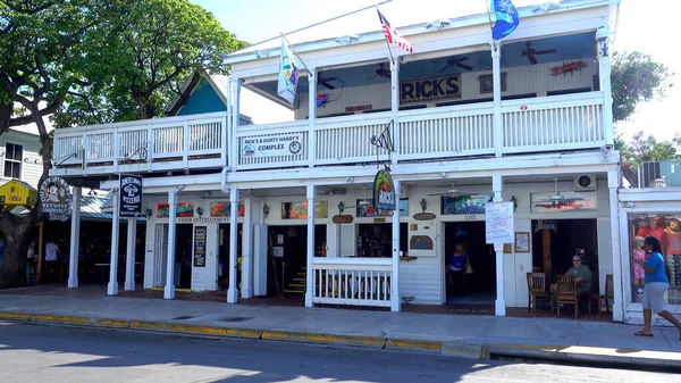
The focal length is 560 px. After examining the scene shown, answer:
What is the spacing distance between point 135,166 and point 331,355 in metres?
9.33

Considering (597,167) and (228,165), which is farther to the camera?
(228,165)

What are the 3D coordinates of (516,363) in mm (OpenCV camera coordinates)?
(2614, 2539, 8312)

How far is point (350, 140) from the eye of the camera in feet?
43.4

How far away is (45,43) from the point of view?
16.6 metres

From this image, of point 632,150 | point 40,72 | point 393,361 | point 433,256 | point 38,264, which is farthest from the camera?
point 632,150

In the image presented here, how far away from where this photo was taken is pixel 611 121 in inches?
428

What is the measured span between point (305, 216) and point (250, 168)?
7.64 ft

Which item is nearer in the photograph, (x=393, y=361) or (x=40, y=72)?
(x=393, y=361)

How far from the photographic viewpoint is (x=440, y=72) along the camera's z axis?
14945 millimetres

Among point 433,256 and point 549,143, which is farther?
point 433,256

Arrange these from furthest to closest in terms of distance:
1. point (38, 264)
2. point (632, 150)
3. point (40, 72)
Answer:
point (632, 150)
point (38, 264)
point (40, 72)

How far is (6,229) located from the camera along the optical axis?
17.9 metres

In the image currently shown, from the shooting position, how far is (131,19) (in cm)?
1688

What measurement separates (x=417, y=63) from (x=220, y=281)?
28.2 ft

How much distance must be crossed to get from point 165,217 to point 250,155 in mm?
4903

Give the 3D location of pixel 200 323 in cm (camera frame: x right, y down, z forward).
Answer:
(-277, 260, 1110)

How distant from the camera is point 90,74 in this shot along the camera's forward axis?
16297mm

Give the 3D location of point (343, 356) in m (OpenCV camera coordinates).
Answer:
(0.04, 2.52, 8.60)

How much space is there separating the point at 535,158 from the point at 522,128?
2.44ft

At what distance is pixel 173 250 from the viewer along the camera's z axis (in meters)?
15.0

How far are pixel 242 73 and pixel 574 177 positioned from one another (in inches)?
332

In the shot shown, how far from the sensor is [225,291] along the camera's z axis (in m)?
16.6
